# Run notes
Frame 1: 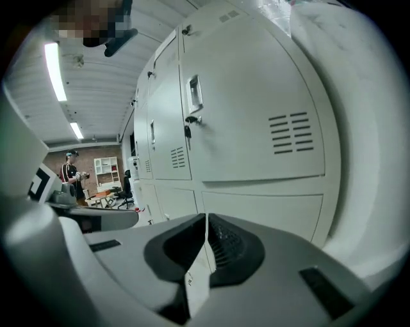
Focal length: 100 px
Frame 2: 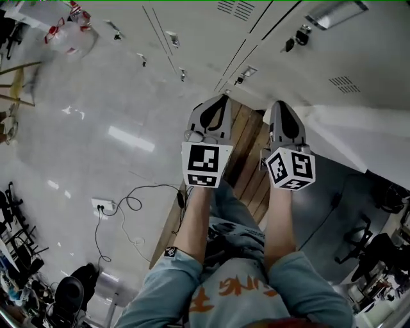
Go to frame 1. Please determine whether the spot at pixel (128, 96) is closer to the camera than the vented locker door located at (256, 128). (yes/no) No.
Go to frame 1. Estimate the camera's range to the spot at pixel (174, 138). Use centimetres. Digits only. 30
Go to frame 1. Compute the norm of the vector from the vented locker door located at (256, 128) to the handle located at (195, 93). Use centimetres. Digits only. 18
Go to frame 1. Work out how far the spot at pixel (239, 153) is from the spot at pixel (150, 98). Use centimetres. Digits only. 54
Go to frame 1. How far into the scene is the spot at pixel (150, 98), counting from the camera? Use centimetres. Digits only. 41
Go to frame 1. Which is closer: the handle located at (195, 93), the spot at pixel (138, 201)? handle located at (195, 93)
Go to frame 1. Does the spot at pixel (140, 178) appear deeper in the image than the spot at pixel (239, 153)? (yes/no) Yes.
